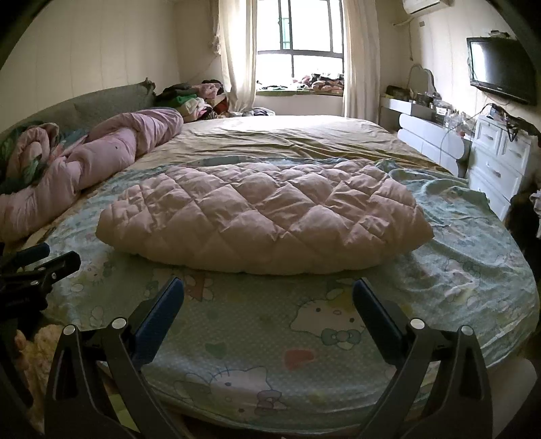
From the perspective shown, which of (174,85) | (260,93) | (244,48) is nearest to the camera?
(174,85)

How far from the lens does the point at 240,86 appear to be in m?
2.266

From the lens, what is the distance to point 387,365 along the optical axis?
0.171 metres

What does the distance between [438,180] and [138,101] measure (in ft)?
7.798

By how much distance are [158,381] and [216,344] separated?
0.313ft

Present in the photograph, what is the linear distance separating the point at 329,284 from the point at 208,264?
17.7 centimetres

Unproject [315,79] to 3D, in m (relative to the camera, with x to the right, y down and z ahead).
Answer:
(0.666, -2.024, 2.377)

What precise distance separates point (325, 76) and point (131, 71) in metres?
2.480

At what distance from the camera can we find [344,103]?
2.351 meters

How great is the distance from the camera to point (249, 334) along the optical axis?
227 mm

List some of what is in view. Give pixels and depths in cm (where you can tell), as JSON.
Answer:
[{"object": "grey headboard", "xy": [112, 101], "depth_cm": 123.1}, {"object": "wall TV", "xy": [500, 68]}]

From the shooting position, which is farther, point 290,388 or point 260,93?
point 260,93

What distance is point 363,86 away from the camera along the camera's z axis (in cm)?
210.2

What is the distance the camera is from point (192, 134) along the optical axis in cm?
129.3

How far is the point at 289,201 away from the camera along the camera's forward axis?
11.94 inches

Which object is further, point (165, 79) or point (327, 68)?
point (327, 68)

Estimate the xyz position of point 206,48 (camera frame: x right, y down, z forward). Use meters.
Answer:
(-0.897, -2.477, 2.085)

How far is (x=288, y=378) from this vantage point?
0.181m
